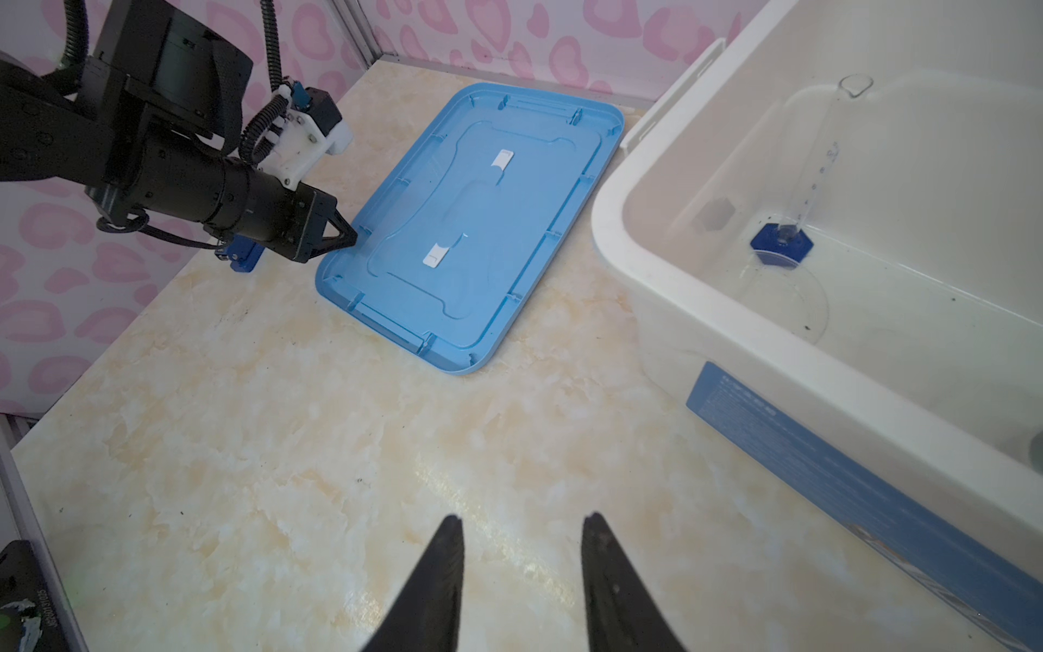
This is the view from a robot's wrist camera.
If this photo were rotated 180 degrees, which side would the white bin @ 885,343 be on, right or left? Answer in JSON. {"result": "left"}
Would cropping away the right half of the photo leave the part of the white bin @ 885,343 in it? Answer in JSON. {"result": "no"}
